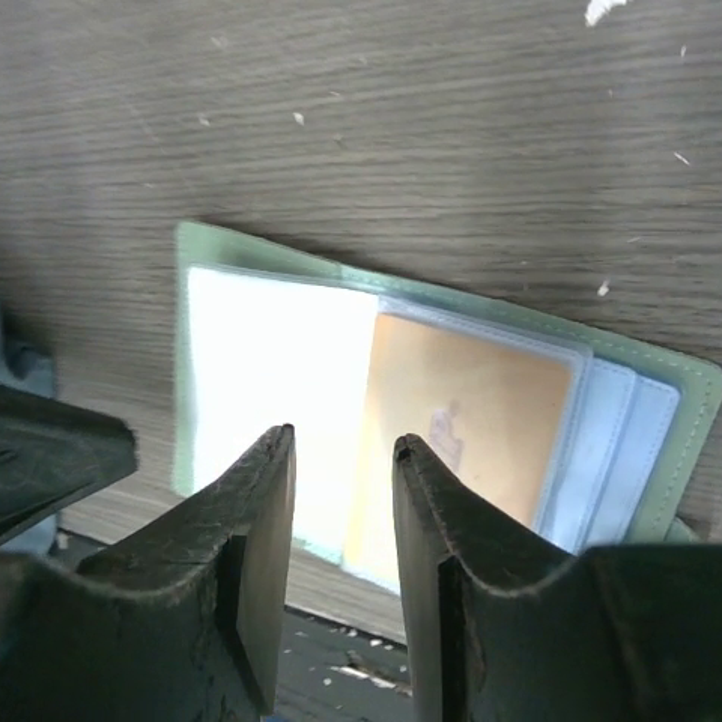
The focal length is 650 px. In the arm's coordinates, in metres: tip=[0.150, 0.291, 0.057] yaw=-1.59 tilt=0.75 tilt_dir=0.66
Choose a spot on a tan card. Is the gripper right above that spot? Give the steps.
Tan card: at (462, 390)
Going straight down, the gripper lands at: (411, 397)
Gap right in the image ≈ 0.015 m
Gap up in the image ≈ 0.004 m
Image right, in the arm's axes = (cos(yaw), sin(yaw)) = (cos(-1.59), sin(-1.59)) = (-0.019, -1.000)
Image up, in the arm's axes = (-sin(yaw), cos(yaw)) = (1.000, -0.019)
Move = gap right × image right + gap up × image up = 0.015 × (-0.019, -1.000) + 0.004 × (1.000, -0.019) = (0.004, -0.015) m
Target = tip + move = (0.150, 0.291) + (0.004, -0.015) = (0.154, 0.276) m
Distance to move = √(0.004² + (-0.015)²) = 0.016 m
Lined up (within 0.02 m)? 0.016 < 0.02, so yes
